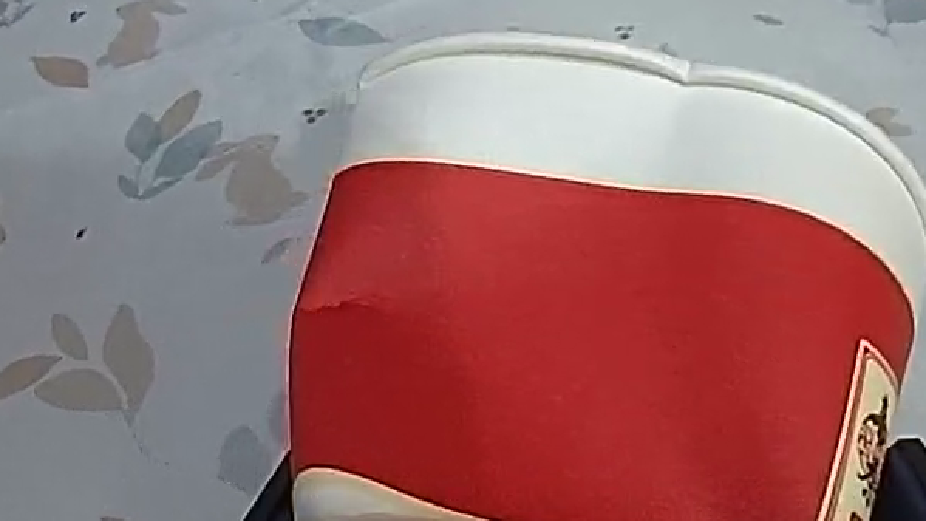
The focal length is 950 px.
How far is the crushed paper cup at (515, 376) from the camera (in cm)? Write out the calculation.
Real size ≈ 7.2 cm
Edges: (291, 321), (878, 465)
Size in the image = √((878 - 291)² + (465 - 321)²) = 604 px
Depth = focal length × real size / size in the image = 950 × 7.2 / 604 = 11.3 cm
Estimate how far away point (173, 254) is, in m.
0.16
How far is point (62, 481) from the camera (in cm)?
13.7
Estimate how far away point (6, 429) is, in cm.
14.1
